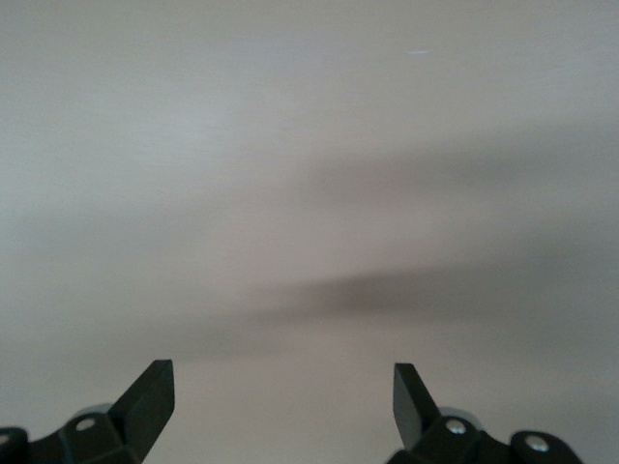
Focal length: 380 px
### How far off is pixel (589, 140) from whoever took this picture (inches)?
8.5in

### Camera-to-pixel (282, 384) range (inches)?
10.8in

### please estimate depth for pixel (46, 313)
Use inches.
10.9in

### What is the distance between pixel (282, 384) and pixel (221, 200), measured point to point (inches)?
5.5in

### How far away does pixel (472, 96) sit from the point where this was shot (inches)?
8.4in

